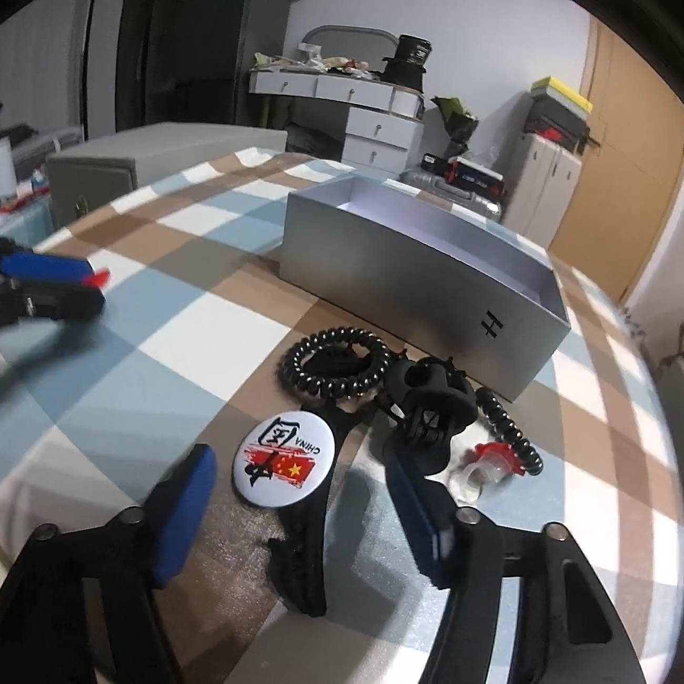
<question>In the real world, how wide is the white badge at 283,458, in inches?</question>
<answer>In reality, the white badge at 283,458 is 1.7 in wide.</answer>
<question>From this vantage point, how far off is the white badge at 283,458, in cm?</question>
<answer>The range from the camera to the white badge at 283,458 is 11.7 cm.</answer>
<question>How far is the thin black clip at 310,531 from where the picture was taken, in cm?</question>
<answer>The camera is separated from the thin black clip at 310,531 by 10.5 cm.</answer>
